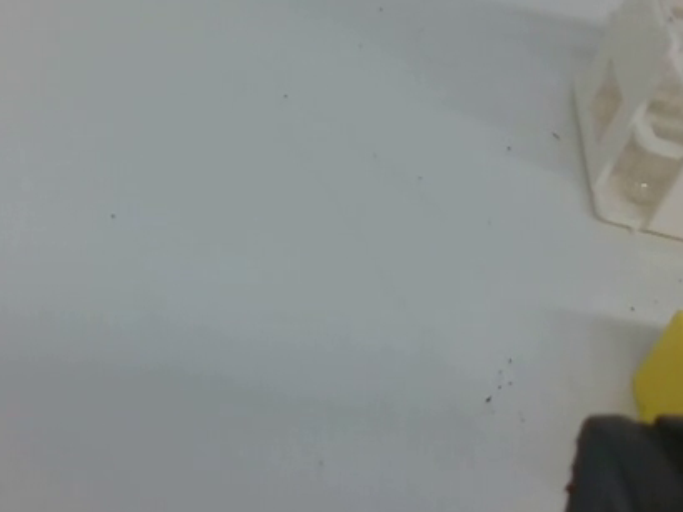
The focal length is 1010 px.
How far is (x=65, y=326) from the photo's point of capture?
0.278 metres

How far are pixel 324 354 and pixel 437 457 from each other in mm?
44

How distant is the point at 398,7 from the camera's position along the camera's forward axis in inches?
18.89

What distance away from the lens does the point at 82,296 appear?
0.288m

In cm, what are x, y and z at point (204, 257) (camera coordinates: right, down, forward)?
(-4.3, 0.1, 31.2)

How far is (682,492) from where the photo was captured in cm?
9.6

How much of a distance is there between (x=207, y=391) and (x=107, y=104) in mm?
143

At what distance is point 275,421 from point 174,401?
0.090ft

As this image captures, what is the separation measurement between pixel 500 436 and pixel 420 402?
0.076 ft

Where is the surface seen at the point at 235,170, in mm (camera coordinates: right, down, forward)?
(-37, -30, 350)

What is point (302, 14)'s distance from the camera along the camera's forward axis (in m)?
0.455

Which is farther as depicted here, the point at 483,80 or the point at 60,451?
the point at 483,80

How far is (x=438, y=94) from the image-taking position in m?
0.423

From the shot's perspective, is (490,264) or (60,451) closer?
(60,451)

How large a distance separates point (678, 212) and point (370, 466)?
0.574ft

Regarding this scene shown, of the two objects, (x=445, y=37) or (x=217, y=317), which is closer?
(x=217, y=317)

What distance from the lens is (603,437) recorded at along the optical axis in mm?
110

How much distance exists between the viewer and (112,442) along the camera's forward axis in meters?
0.250

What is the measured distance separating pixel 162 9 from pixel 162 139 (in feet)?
0.328

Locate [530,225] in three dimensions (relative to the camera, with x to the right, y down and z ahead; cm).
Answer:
(6.7, -1.1, 36.5)

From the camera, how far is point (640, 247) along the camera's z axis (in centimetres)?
36.9
